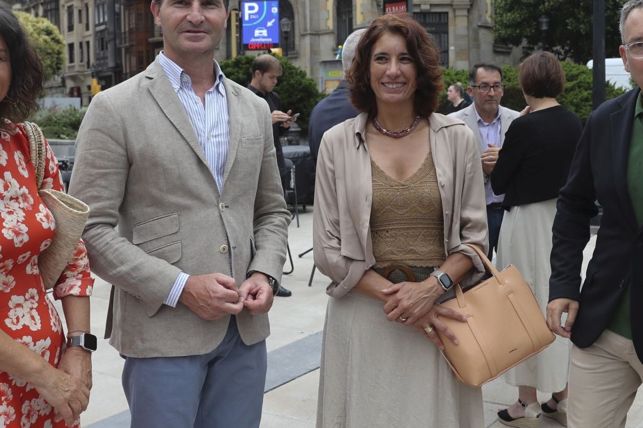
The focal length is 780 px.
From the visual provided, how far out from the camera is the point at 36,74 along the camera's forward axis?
98.2 inches

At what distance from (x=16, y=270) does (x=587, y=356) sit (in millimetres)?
1942

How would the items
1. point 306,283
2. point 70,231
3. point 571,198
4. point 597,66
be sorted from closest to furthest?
point 70,231 → point 571,198 → point 306,283 → point 597,66

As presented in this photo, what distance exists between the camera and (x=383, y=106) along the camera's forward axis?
9.65ft

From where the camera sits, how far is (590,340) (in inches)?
110

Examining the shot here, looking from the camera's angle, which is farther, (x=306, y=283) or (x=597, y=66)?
(x=597, y=66)

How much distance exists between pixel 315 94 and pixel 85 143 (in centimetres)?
1825

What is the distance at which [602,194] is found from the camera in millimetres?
2752

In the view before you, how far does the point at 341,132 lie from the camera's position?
294cm

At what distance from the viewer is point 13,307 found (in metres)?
2.36

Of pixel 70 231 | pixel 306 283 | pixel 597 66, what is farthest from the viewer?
pixel 597 66

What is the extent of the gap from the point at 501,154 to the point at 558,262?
1.68m

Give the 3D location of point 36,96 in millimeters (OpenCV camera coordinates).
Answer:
(-866, -366, 2498)

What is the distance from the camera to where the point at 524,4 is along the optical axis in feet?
103

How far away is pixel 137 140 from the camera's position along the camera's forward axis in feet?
8.75

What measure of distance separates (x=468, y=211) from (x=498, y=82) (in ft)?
9.74

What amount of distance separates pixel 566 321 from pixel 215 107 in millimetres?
1543

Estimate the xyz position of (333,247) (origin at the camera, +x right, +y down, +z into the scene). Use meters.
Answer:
(0.05, 0.12, 2.86)

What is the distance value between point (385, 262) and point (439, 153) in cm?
45

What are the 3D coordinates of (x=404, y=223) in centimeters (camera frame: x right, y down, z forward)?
(31, 4, 283)

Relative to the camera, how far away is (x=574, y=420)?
2854mm

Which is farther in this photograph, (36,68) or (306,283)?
(306,283)

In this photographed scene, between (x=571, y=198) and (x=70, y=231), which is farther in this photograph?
(x=571, y=198)
